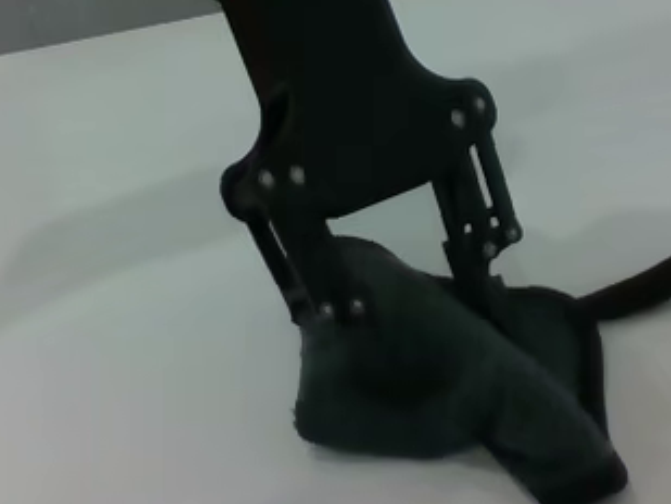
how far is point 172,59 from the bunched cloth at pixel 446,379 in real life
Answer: 35.7cm
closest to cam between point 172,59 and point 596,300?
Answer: point 596,300
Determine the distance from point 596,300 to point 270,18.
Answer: 15.6cm
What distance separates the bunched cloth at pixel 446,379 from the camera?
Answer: 38.0cm
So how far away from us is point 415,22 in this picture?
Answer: 68.5cm
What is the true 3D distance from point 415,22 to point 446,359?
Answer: 34.0cm
